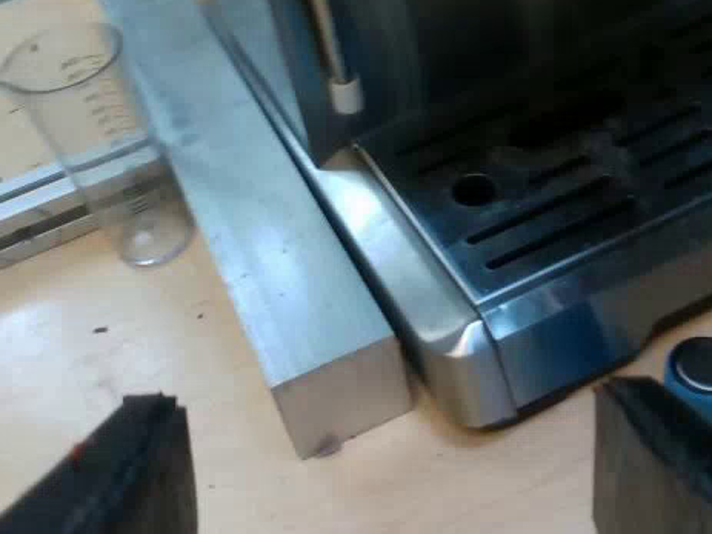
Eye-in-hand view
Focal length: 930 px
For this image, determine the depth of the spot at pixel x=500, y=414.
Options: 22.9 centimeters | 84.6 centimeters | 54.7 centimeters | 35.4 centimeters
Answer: 35.4 centimeters
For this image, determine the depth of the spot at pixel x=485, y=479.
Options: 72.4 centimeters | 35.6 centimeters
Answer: 35.6 centimeters
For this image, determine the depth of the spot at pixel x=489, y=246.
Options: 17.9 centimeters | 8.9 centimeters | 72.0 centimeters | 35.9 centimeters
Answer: 35.9 centimeters
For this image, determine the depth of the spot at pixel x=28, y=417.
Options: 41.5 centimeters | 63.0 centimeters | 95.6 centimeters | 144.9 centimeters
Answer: 41.5 centimeters
